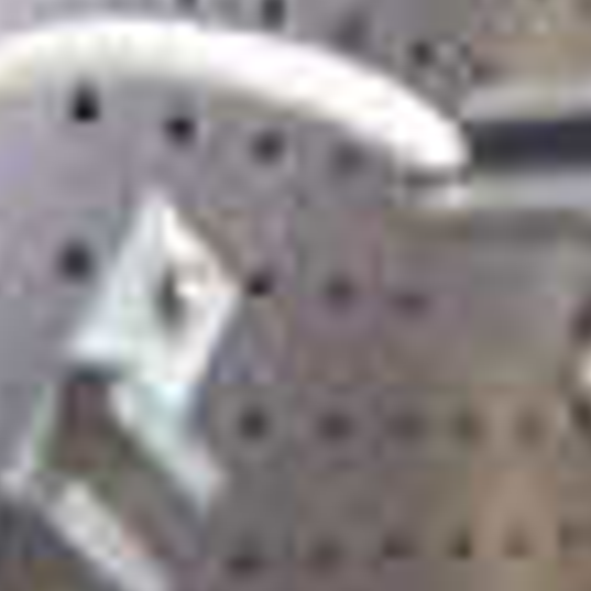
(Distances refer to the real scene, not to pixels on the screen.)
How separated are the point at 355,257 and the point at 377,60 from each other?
0.039 m

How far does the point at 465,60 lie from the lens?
1.053ft

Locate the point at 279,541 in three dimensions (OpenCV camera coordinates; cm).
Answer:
(-0.4, 4.6, 28.1)

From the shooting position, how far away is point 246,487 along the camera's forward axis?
274 mm

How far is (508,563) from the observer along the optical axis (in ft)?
1.106

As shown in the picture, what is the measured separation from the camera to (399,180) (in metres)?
0.305

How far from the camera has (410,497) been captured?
1.016 ft

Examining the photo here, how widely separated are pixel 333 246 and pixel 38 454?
9.2cm

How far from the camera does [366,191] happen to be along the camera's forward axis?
297mm

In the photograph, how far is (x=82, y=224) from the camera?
0.245 meters

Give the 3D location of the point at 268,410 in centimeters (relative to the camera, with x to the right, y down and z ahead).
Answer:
(-0.7, 2.1, 27.8)

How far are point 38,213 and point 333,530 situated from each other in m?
0.102

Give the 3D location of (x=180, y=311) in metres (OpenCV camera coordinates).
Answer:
(-0.025, 0.003, 0.253)

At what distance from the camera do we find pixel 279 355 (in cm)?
28.0

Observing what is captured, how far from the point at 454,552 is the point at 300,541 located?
6.4 cm

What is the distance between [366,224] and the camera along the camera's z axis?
297 millimetres
